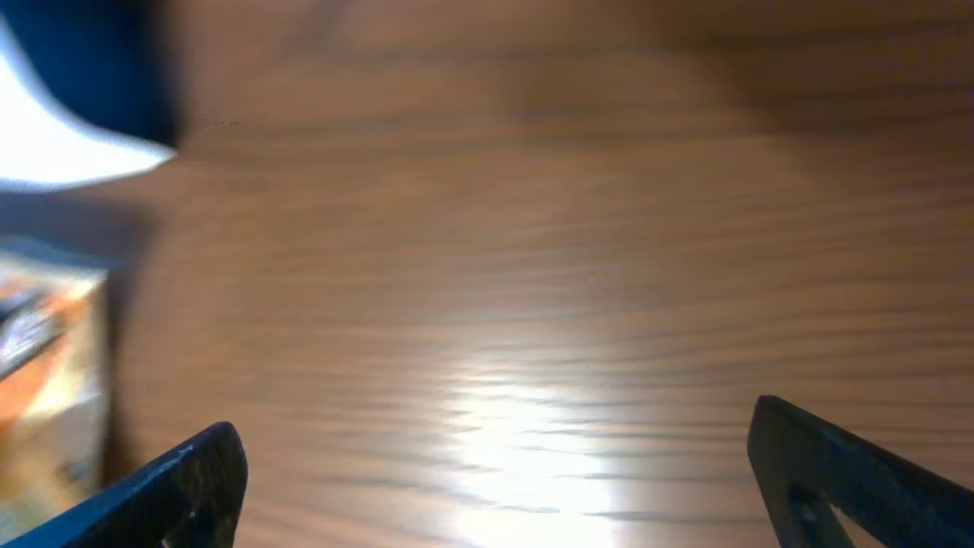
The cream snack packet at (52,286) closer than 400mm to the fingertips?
Yes
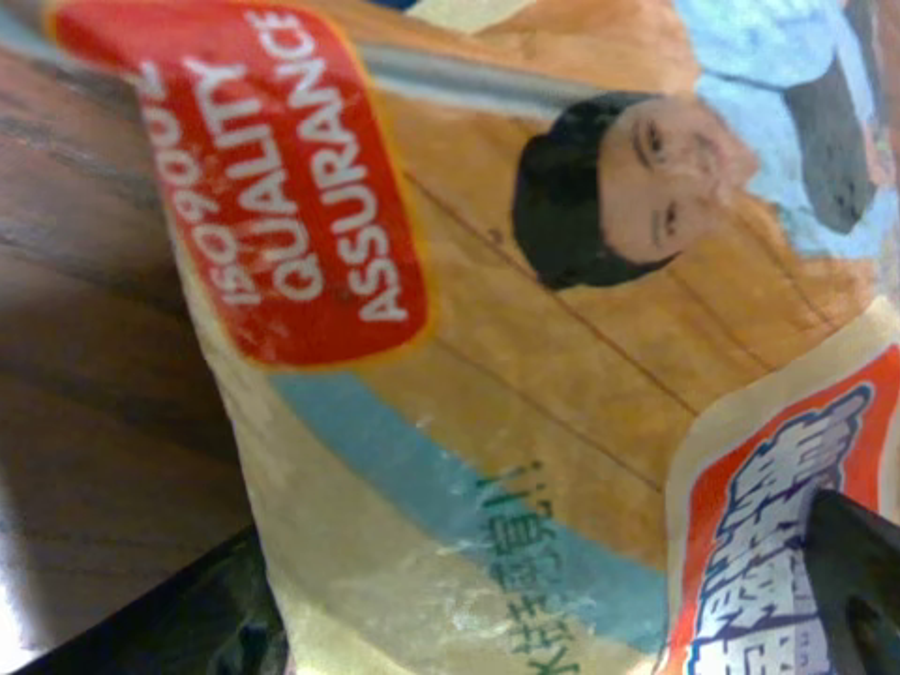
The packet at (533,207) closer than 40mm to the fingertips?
No
